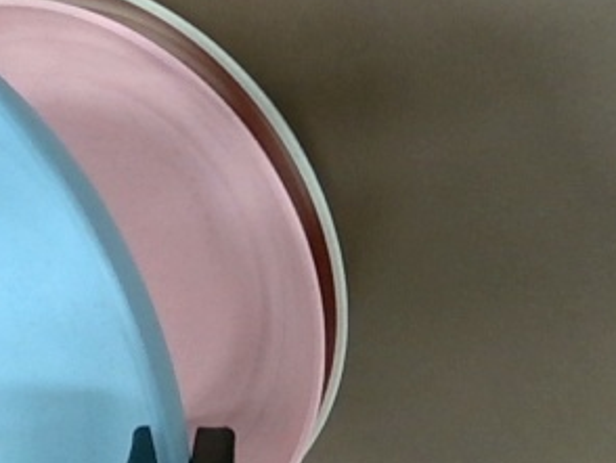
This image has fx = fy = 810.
Input: Compare the depth of the spot at 28,223 and the spot at 227,89. Which is farther?
Output: the spot at 227,89
Input: distance from camera to the spot at 361,72?
Output: approx. 9.2 inches
Input: Compute the depth of the spot at 547,225 in camera coordinates.
Output: approx. 9.3 inches
